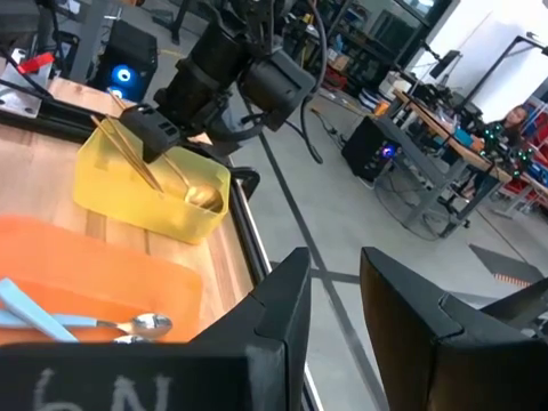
The distance from the camera to point 210,274 is 49 centimetres.
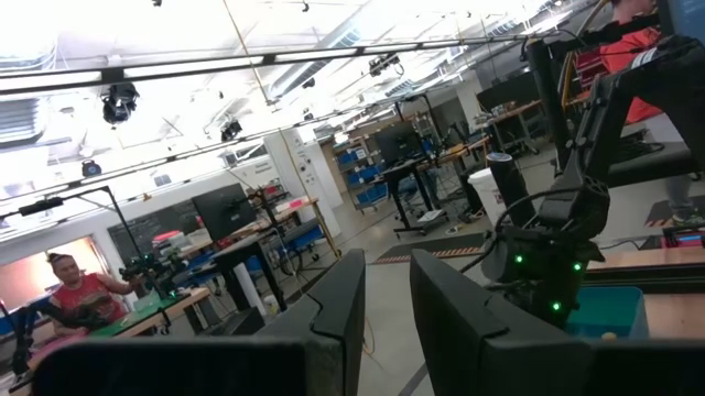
The distance from the camera to point 401,292 is 329 centimetres.
